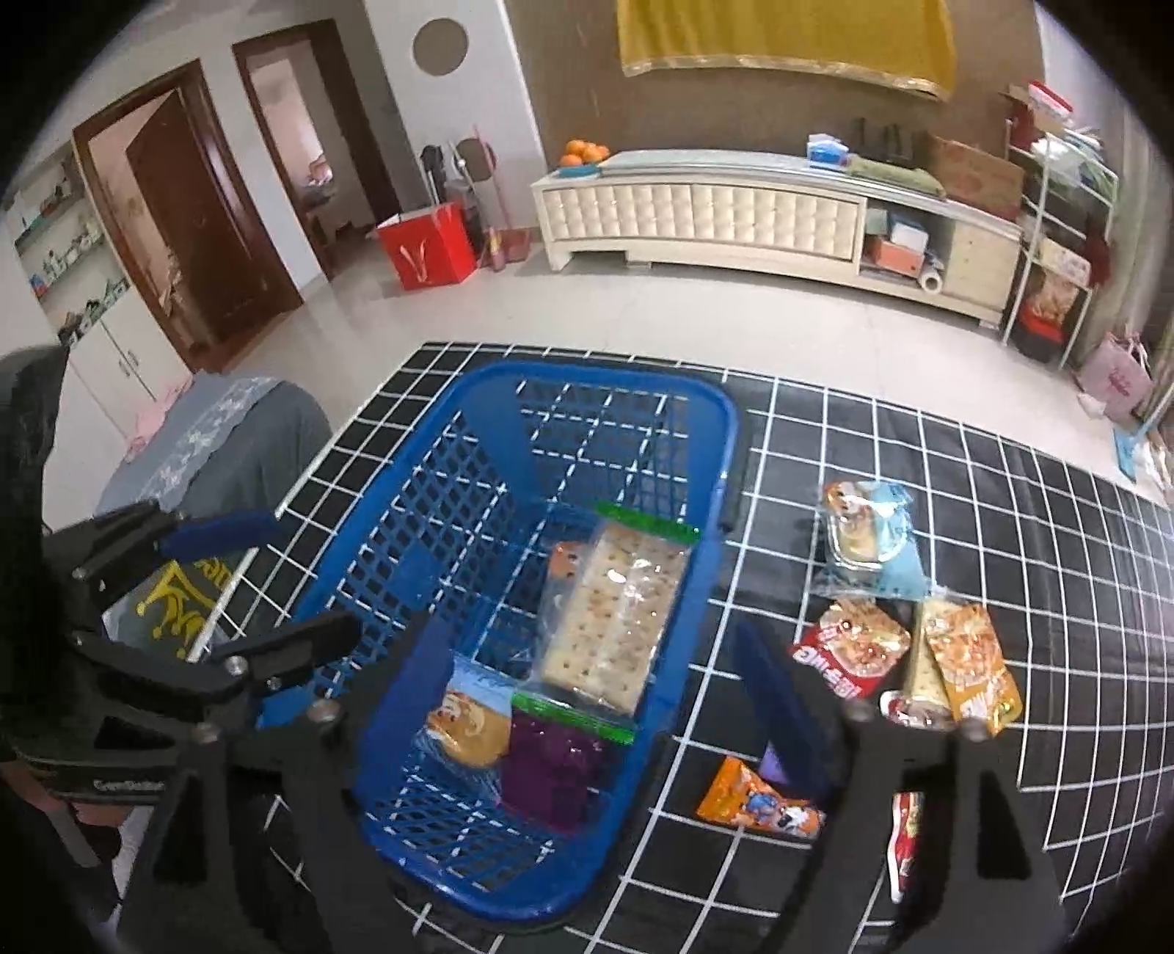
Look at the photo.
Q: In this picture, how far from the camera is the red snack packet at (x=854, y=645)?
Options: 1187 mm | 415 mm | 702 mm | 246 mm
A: 246 mm
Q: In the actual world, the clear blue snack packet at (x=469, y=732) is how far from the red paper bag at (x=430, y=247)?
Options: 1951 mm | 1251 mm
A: 1951 mm
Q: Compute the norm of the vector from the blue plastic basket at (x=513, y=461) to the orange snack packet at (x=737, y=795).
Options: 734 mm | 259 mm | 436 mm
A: 259 mm
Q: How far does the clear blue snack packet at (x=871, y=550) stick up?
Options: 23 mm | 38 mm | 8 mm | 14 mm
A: 38 mm
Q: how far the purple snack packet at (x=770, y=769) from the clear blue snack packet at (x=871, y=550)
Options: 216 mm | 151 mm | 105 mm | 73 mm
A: 151 mm
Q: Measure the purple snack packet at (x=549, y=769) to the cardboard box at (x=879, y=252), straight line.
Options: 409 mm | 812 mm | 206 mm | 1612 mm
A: 1612 mm
